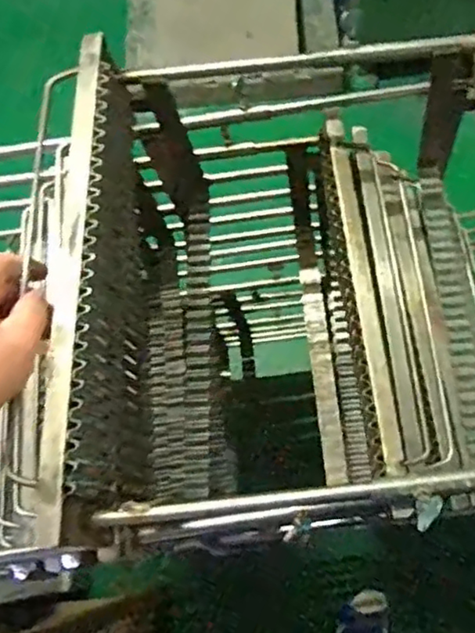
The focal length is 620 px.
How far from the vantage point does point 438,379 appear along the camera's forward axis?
634mm

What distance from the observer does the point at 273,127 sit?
0.722m

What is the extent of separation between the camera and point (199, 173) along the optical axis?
0.726 m

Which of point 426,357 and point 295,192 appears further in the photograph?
point 295,192

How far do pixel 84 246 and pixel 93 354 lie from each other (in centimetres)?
8.4

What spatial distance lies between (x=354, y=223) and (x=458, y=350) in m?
0.187

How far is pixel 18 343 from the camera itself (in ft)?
1.426

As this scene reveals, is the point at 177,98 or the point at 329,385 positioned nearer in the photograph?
the point at 177,98

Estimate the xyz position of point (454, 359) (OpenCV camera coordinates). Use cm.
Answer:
(23.6, 4.7, 64.8)

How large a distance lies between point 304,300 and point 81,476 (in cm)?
46.1

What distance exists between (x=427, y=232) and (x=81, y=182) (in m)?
0.393

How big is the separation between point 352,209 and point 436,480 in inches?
11.52

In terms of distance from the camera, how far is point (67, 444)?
434mm

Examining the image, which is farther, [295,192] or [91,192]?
[295,192]

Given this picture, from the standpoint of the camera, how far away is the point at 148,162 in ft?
2.271

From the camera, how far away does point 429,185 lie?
2.345 feet

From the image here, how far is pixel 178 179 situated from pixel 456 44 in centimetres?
34.1

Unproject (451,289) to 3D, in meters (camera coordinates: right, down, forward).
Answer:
(0.246, -0.031, 0.682)

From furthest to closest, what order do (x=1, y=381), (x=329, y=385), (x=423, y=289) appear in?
(x=329, y=385), (x=423, y=289), (x=1, y=381)

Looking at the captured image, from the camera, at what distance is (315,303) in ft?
2.688

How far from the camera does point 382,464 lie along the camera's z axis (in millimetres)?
522

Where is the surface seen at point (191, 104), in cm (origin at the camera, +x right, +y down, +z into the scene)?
(-4.3, -20.9, 61.7)

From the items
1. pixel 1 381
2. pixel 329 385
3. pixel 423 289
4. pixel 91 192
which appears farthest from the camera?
pixel 329 385
